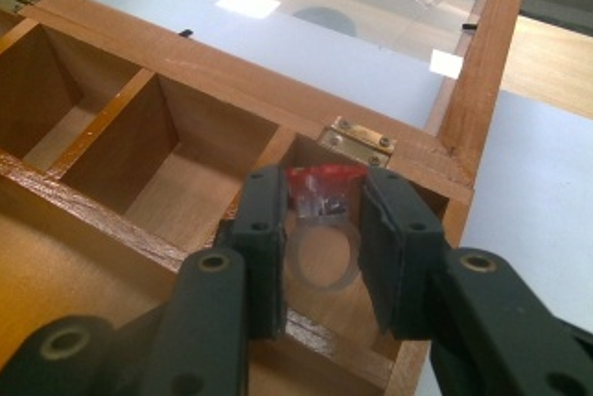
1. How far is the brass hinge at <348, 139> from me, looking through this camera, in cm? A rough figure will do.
15cm
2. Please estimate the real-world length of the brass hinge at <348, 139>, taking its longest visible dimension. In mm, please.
25mm
